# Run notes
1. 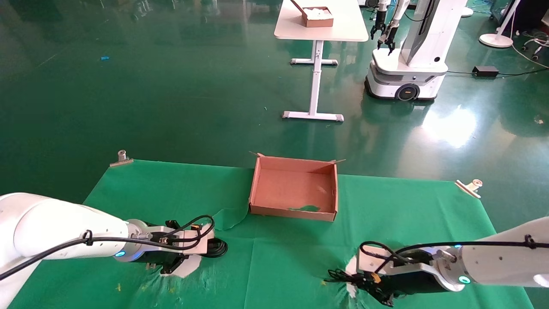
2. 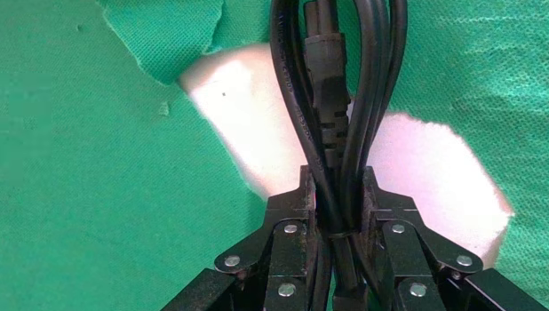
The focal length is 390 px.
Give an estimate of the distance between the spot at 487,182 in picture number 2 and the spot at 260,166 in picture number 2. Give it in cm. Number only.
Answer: 10.3
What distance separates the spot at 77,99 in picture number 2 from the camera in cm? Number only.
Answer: 23.8
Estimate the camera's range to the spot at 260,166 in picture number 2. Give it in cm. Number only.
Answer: 19.4
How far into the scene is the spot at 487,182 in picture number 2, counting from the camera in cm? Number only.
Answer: 14.7
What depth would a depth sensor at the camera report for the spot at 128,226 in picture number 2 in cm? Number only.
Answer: 24.9
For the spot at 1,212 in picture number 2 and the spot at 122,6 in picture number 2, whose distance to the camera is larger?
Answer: spot at 1,212 in picture number 2
